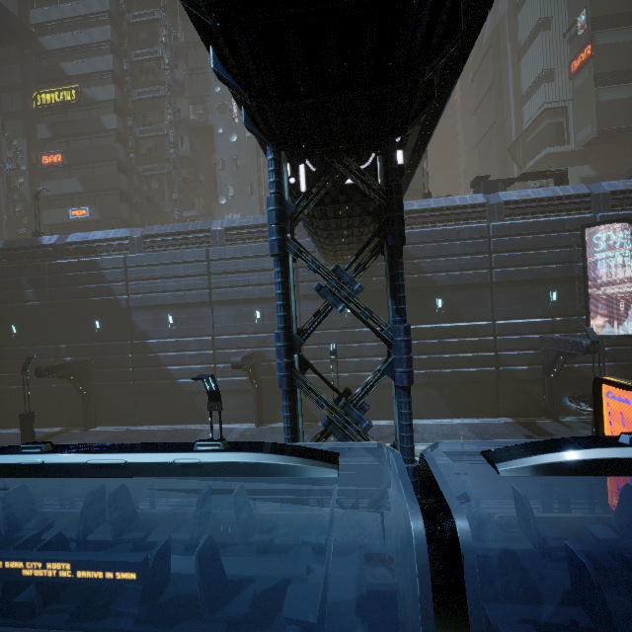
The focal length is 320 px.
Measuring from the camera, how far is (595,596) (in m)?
3.22

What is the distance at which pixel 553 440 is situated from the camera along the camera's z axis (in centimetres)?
409

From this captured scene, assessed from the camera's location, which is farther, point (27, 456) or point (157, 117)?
point (157, 117)

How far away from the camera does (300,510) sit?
23.1ft

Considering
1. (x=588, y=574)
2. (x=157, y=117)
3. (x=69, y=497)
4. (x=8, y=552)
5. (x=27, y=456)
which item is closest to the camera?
(x=588, y=574)

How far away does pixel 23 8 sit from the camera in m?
35.6

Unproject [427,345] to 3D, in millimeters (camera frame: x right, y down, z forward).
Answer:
(6938, 1819, 19734)

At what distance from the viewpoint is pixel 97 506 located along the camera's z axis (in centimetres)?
539

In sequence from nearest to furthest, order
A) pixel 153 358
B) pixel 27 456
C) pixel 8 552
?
pixel 8 552 < pixel 27 456 < pixel 153 358

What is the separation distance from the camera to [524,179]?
73.7ft

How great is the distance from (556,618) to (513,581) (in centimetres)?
56

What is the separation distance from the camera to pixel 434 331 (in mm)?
19688

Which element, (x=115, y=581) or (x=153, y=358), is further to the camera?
(x=153, y=358)

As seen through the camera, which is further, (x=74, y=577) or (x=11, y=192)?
(x=11, y=192)

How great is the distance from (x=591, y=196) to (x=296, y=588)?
25.0 metres

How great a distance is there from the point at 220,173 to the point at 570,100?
134ft

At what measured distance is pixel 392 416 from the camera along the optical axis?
797 inches

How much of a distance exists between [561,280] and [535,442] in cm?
1944

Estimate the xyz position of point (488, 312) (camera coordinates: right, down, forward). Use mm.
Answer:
(10642, -213, 19516)

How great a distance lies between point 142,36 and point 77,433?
136 ft

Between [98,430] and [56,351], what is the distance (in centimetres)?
647

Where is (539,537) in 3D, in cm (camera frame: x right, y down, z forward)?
(307, 305, 434)

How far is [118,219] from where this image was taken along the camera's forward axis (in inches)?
1287
